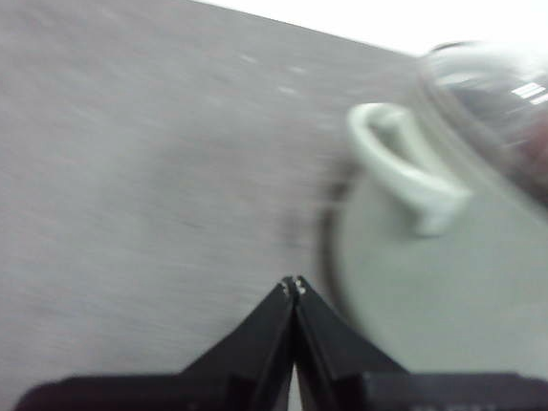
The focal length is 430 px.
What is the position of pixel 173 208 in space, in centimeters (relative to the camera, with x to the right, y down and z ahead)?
(-7.0, 0.2, 30.8)

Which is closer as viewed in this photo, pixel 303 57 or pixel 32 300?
pixel 32 300

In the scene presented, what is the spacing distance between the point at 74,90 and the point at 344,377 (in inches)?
15.57

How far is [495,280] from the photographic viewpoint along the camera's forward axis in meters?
0.170

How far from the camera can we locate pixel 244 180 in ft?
1.170

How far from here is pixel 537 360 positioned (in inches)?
6.72

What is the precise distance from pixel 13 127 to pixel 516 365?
35.2 cm

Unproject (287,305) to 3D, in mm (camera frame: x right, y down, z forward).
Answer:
(3, 25, 110)

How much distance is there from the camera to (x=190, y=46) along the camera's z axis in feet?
1.795

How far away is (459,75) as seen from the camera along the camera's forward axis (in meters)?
0.284

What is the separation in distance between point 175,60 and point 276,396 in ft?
1.531

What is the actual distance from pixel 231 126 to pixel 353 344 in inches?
13.84

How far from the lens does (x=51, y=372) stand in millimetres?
204

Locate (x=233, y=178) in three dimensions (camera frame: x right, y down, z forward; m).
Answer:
(-0.033, -0.022, 0.355)

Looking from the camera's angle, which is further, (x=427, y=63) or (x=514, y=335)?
(x=427, y=63)

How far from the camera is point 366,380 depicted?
0.056m

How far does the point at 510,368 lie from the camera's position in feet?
0.581

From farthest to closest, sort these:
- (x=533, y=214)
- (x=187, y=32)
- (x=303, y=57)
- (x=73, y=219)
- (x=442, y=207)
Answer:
(x=303, y=57) > (x=187, y=32) > (x=73, y=219) > (x=442, y=207) > (x=533, y=214)

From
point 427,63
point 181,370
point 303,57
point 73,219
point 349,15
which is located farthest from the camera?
point 349,15

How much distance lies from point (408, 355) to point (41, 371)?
171 millimetres

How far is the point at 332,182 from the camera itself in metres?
0.389

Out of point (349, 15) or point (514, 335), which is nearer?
point (514, 335)

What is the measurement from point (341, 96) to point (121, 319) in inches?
16.27
